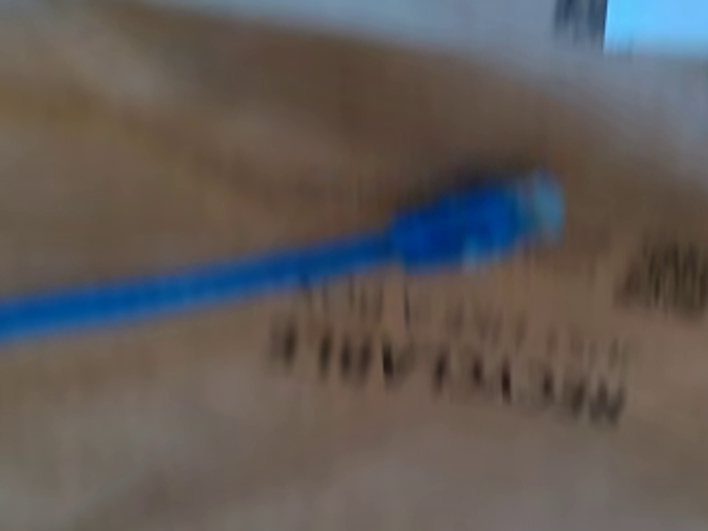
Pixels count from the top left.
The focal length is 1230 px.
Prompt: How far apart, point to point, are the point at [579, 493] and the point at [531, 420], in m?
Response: 0.028 metres

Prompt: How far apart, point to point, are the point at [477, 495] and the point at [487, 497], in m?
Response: 0.003 metres

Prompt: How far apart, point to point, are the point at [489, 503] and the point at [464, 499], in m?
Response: 0.007 metres

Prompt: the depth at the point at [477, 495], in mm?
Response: 354 millimetres

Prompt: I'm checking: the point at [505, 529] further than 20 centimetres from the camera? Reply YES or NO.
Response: YES

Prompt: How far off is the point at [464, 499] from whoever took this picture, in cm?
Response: 35.4 centimetres

